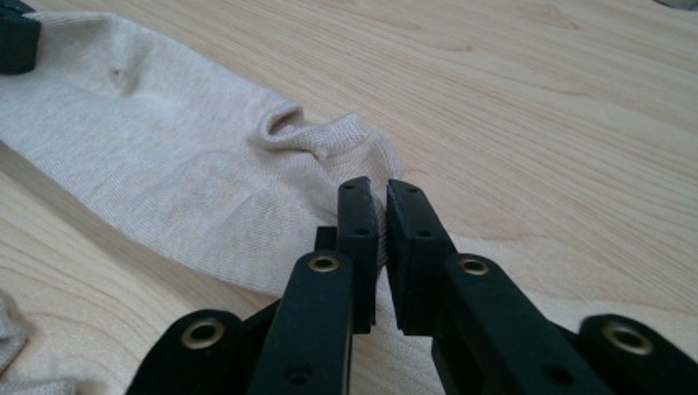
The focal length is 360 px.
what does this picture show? a black robot gripper is at the edge of a pale, ribbed-cuff sock lying on a light wood-grain surface.
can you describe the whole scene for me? a pale beige sock is stretched across a light wood-grain surface, with the black jaws of a gripper at its cuff. another dark piece touches the sock at the upper left, and a bit of similar pale fabric peeks in at the lower left corner.
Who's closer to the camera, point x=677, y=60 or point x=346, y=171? point x=346, y=171
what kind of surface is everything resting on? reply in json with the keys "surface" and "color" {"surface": "wood-grain tabletop", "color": "light tan"}
